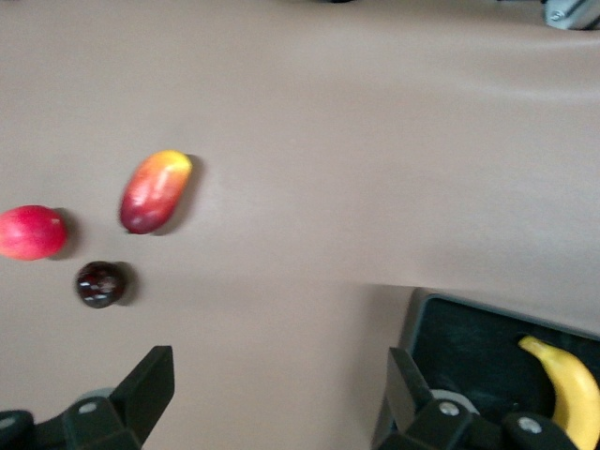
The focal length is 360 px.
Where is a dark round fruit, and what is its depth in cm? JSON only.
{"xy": [100, 281], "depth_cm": 46.0}
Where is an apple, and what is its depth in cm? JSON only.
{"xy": [32, 229], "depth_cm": 46.4}
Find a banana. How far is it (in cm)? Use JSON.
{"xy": [576, 416], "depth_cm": 39.5}
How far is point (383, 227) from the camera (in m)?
0.456
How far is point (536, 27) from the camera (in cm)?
42.8
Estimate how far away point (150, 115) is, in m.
0.498
